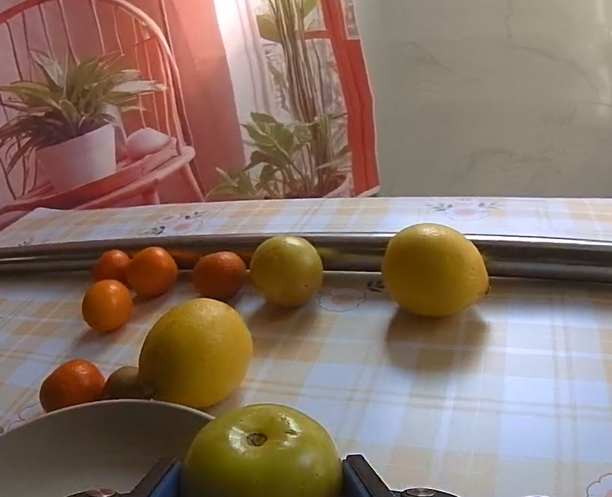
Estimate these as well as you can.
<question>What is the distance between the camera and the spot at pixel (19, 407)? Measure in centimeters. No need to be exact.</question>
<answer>30 cm.</answer>
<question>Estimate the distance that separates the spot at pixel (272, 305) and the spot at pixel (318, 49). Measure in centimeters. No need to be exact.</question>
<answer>91 cm.</answer>
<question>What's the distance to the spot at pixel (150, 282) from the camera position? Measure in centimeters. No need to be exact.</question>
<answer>39 cm.</answer>
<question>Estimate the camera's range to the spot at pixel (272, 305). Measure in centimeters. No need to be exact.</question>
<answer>36 cm.</answer>
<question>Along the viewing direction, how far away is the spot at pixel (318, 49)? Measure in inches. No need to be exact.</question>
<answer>45 in.</answer>
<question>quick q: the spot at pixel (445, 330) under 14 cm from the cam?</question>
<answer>No.</answer>
